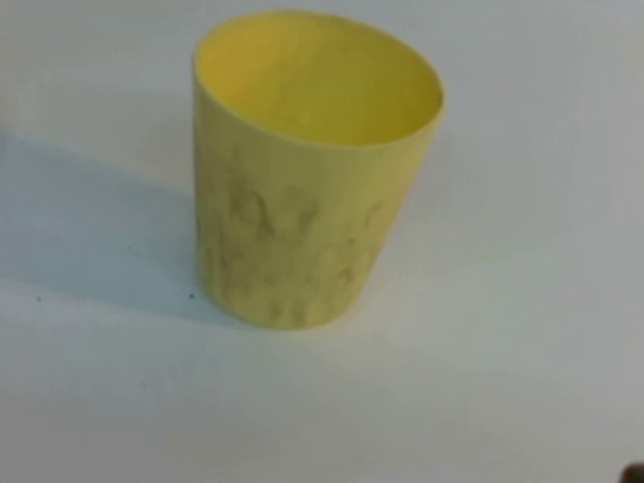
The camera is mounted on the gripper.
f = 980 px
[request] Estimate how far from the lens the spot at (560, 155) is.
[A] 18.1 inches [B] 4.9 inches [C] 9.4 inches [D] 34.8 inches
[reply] [A]
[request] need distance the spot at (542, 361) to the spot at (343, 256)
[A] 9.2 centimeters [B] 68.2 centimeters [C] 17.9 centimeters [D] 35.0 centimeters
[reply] [A]
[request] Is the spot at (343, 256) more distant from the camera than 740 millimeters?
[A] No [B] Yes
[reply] [A]
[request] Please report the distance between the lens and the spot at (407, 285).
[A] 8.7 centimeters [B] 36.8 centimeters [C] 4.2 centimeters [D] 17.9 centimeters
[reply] [B]
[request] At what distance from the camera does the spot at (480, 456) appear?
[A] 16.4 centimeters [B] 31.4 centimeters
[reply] [B]
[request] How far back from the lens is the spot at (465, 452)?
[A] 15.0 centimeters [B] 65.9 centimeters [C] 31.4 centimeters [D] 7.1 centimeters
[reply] [C]
